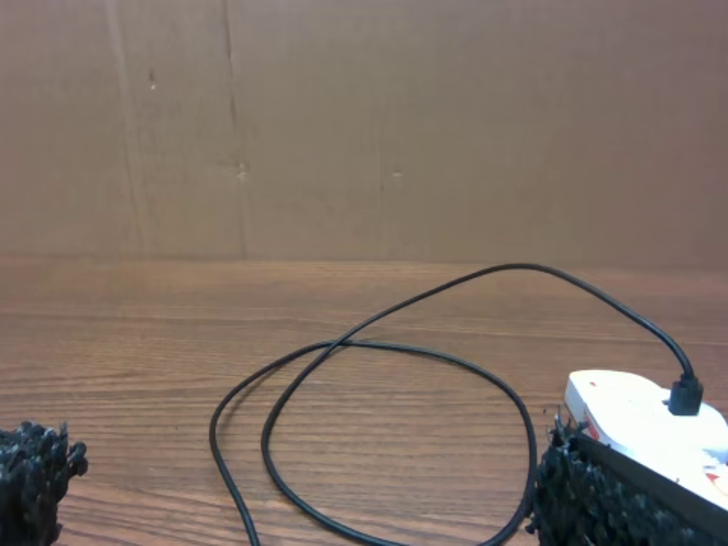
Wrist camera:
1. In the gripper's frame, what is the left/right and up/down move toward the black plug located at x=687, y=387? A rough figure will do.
21 cm to the right / 10 cm down
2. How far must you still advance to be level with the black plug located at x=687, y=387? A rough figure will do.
Approx. 15 cm
